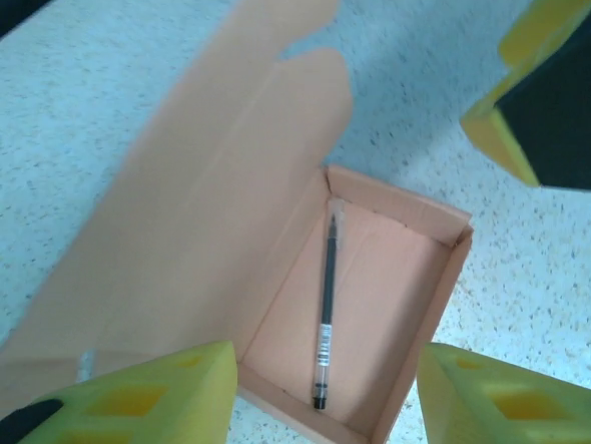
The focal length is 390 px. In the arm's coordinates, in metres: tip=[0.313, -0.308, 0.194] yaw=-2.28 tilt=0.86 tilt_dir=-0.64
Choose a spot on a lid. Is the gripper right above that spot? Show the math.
Lid: at (200, 209)
Where the gripper would land: (348, 373)
Gap right in the picture ≈ -0.058 m
Gap up in the picture ≈ 0.063 m
Picture right, in the arm's axes = (cos(yaw), sin(yaw)) = (cos(-2.28), sin(-2.28)) = (-0.651, -0.759)
Picture up, in the arm's axes = (-sin(yaw), cos(yaw)) = (0.759, -0.651)
Move = gap right × picture right + gap up × picture up = -0.058 × (-0.651, -0.759) + 0.063 × (0.759, -0.651) = (0.086, 0.003) m
New position = tip + move = (0.313, -0.308) + (0.086, 0.003) = (0.399, -0.305) m
Distance to move = √(0.086² + 0.003²) = 0.086 m
Lined up (within 0.02 m)? 0.086 ≥ 0.02, so no
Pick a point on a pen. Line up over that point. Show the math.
Pen: at (326, 310)
Where the gripper would land: (348, 373)
Gap right in the picture ≈ -0.015 m
Gap up in the picture ≈ 0.042 m
Picture right, in the arm's axes = (cos(yaw), sin(yaw)) = (cos(-2.28), sin(-2.28)) = (-0.651, -0.759)
Picture up, in the arm's axes = (-sin(yaw), cos(yaw)) = (0.759, -0.651)
Move = gap right × picture right + gap up × picture up = -0.015 × (-0.651, -0.759) + 0.042 × (0.759, -0.651) = (0.042, -0.016) m
New position = tip + move = (0.313, -0.308) + (0.042, -0.016) = (0.355, -0.324) m
Distance to move = √(0.042² + (-0.016)²) = 0.045 m
Lined up to begin with (within 0.02 m)? 0.045 ≥ 0.02, so no
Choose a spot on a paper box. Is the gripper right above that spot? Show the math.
Paper box: at (396, 280)
Where the gripper would land: (348, 373)
Gap right in the picture ≈ 0.034 m
Gap up in the picture ≈ 0.061 m
Picture right, in the arm's axes = (cos(yaw), sin(yaw)) = (cos(-2.28), sin(-2.28)) = (-0.651, -0.759)
Picture up, in the arm's axes = (-sin(yaw), cos(yaw)) = (0.759, -0.651)
Move = gap right × picture right + gap up × picture up = 0.034 × (-0.651, -0.759) + 0.061 × (0.759, -0.651) = (0.024, -0.066) m
New position = tip + move = (0.313, -0.308) + (0.024, -0.066) = (0.337, -0.374) m
Distance to move = √(0.024² + (-0.066)²) = 0.070 m
Lined up (within 0.02 m)? 0.070 ≥ 0.02, so no
